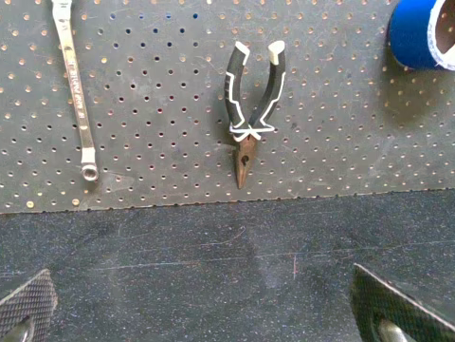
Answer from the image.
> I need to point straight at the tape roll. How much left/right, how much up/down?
24.0 centimetres right / 6.2 centimetres up.
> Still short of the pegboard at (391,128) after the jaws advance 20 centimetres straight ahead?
Yes.
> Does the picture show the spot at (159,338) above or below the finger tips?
Below.
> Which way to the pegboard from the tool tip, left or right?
Right.
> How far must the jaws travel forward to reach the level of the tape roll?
29.0 centimetres.
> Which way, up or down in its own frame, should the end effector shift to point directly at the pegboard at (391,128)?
Down.
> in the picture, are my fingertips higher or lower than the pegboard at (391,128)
Lower.
